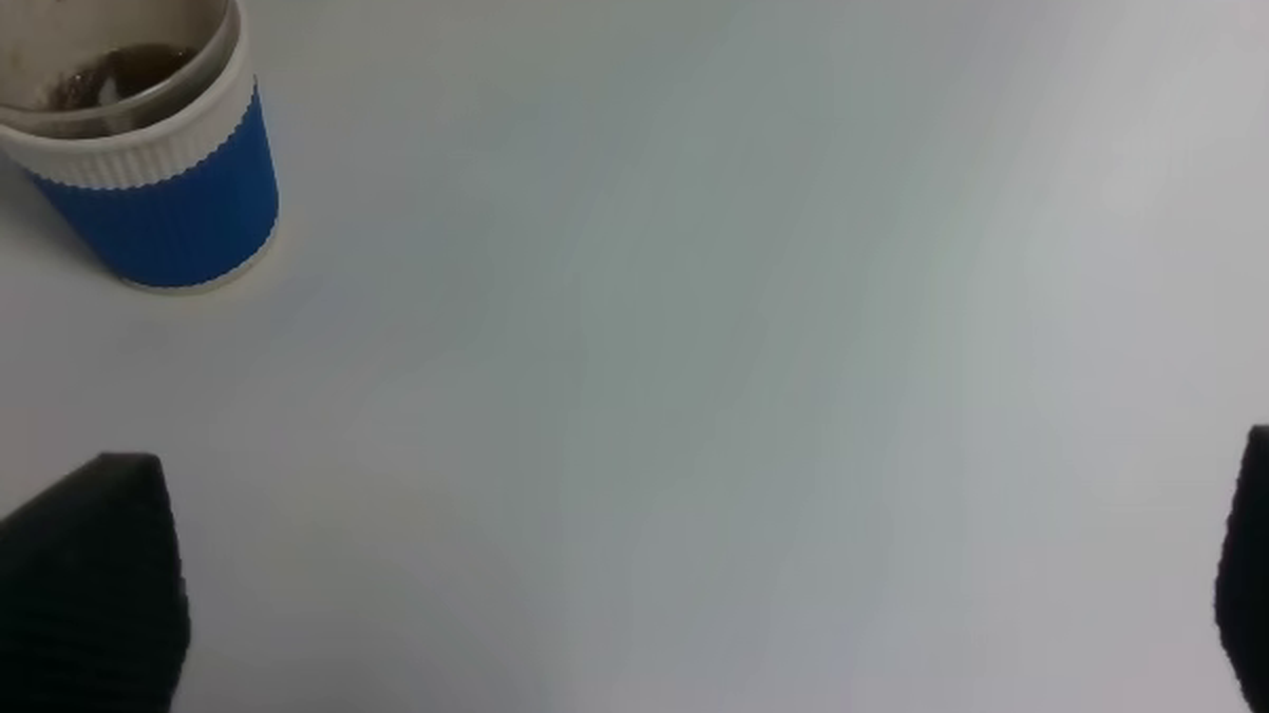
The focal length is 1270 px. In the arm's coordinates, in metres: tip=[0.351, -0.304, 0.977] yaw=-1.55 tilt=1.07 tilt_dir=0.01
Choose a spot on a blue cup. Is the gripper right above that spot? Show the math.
Blue cup: pixel (138, 136)
Spot straight below the gripper: below the picture
Offset right in the picture ≈ -0.132 m
Offset up in the picture ≈ 0.170 m
Picture right, in the arm's axes = (cos(yaw), sin(yaw)) = (cos(-1.55), sin(-1.55)) = (0.021, -1.000)
Picture up, in the arm's axes = (-sin(yaw), cos(yaw)) = (1.000, 0.021)
Move = offset right × picture right + offset up × picture up = -0.132 × (0.021, -1.000) + 0.170 × (1.000, 0.021) = (0.167, 0.136) m
Target = tip + move = (0.351, -0.304) + (0.167, 0.136) = (0.518, -0.168) m
Distance to move = √(0.167² + 0.136²) = 0.215 m
Lined up (within 0.02 m)? 0.215 ≥ 0.02, so no
